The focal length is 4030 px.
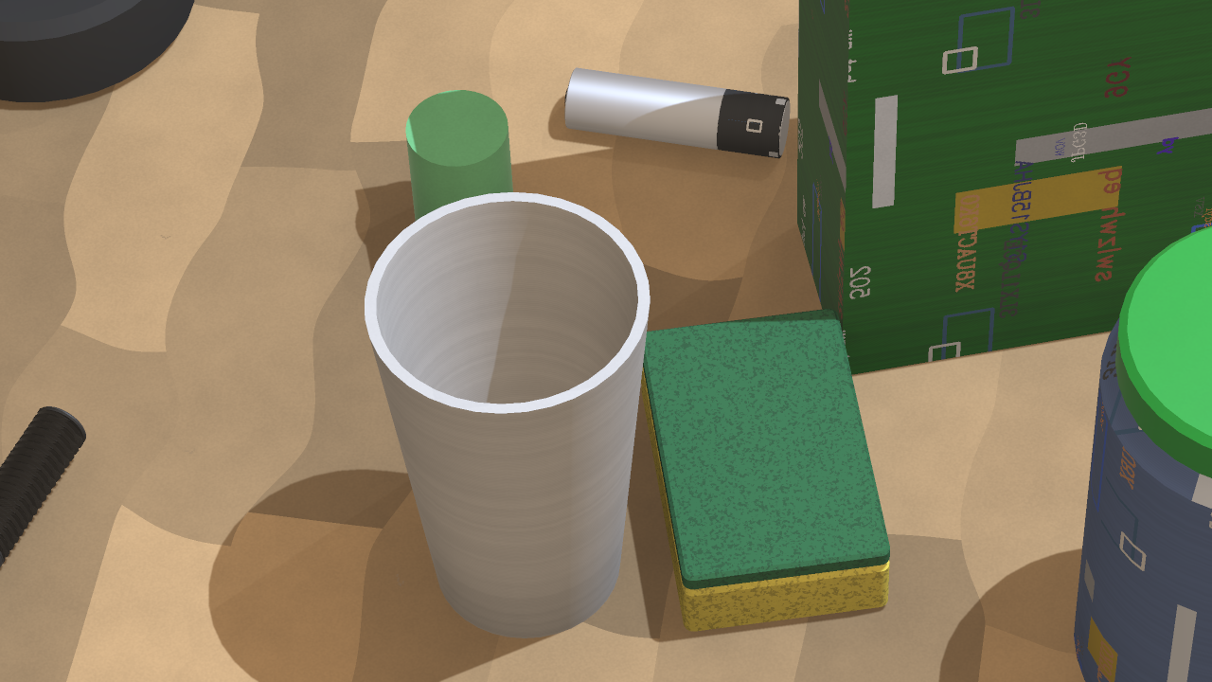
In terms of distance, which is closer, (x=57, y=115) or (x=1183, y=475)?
(x=1183, y=475)

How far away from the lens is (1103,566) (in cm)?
102.5

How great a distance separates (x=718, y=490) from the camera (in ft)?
3.570

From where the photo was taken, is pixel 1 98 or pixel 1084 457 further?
pixel 1 98

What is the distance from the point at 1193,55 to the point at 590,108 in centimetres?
20.5

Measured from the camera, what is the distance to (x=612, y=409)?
1.017 metres

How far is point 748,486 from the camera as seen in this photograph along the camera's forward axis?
1.089m

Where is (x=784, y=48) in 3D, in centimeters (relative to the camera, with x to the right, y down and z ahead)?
(5.4, -8.9, 122.5)

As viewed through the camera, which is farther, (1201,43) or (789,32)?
(789,32)

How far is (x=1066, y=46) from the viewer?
1053mm

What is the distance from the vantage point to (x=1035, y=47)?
1.051 metres

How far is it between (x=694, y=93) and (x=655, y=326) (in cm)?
7.7

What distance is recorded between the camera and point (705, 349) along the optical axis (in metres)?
1.119

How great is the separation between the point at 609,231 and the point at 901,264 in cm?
11.2

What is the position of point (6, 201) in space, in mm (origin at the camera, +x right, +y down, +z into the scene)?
(-178, -41, 1197)

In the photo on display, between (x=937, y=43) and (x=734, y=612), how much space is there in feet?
0.539

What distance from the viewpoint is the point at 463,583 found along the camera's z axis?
3.536ft
